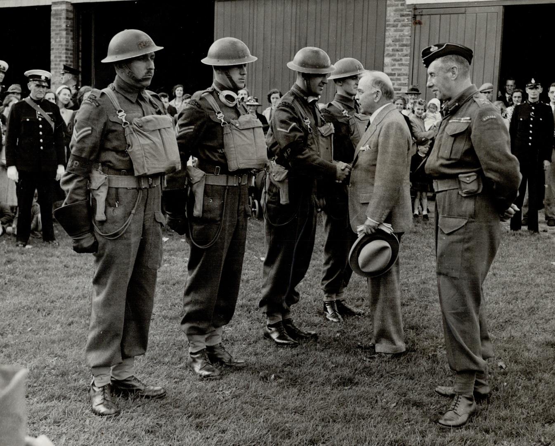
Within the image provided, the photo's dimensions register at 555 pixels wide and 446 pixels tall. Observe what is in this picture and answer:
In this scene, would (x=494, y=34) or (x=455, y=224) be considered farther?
(x=494, y=34)

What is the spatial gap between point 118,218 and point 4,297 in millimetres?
3107

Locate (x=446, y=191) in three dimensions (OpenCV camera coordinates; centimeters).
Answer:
(108, -20, 396)

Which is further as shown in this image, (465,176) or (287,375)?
(287,375)

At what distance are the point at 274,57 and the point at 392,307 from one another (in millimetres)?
9987

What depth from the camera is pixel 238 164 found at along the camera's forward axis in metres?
4.53

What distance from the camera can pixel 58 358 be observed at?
4.76m

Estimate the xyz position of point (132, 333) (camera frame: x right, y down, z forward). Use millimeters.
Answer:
(-975, 746, 4156)

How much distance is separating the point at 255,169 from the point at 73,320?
2371 mm

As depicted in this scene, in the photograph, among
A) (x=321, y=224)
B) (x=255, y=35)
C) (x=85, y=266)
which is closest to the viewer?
(x=85, y=266)

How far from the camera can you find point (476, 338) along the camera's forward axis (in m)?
3.95

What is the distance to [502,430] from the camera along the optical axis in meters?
3.79

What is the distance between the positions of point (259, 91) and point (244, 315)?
9043 mm

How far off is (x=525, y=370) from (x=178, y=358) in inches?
106

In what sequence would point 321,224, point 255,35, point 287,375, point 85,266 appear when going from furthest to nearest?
point 255,35 > point 321,224 > point 85,266 > point 287,375

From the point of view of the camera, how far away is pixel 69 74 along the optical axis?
559 inches

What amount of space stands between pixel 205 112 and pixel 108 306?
156cm

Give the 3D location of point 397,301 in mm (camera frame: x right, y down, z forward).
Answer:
(967, 635, 4988)

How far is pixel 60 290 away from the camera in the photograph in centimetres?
661

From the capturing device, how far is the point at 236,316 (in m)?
6.02

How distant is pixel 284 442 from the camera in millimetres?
3631

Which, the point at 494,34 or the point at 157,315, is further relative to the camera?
the point at 494,34

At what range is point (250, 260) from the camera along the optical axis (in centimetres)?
818
